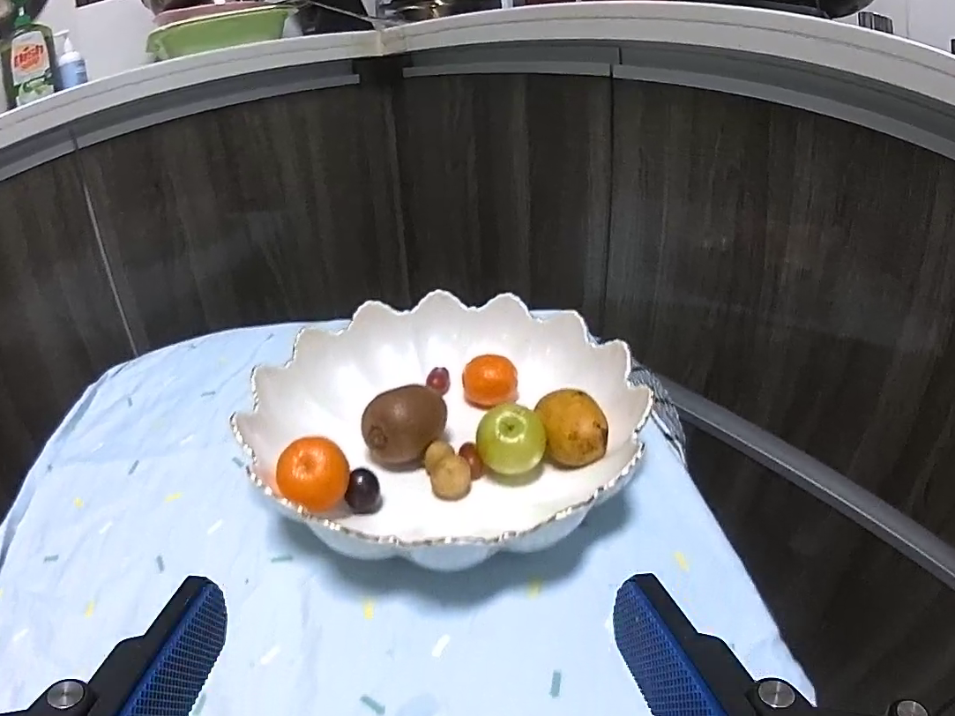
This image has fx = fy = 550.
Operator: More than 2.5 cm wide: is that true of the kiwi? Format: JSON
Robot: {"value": true}
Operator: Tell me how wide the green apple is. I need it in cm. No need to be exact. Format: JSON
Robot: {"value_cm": 5}
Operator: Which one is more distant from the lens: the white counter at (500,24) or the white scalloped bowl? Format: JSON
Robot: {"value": "white counter"}
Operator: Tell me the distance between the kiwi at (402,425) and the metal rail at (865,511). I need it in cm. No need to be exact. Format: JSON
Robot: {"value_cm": 45}
